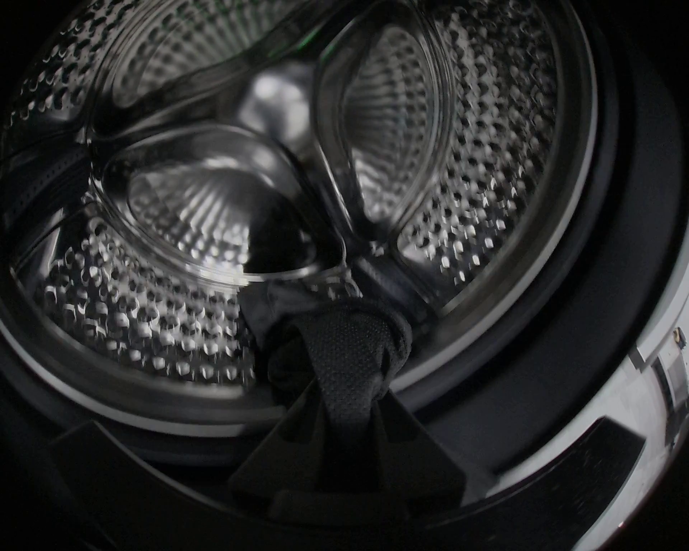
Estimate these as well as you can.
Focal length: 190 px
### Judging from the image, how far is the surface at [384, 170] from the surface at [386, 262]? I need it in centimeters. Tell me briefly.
Looks like 14 cm.

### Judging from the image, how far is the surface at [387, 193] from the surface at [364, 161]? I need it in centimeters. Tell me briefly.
Looks like 7 cm.

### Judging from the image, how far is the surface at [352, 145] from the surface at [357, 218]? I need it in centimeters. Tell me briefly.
Looks like 11 cm.

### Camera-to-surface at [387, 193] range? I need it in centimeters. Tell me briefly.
Approximately 28 cm.

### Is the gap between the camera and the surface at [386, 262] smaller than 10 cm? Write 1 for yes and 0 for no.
0

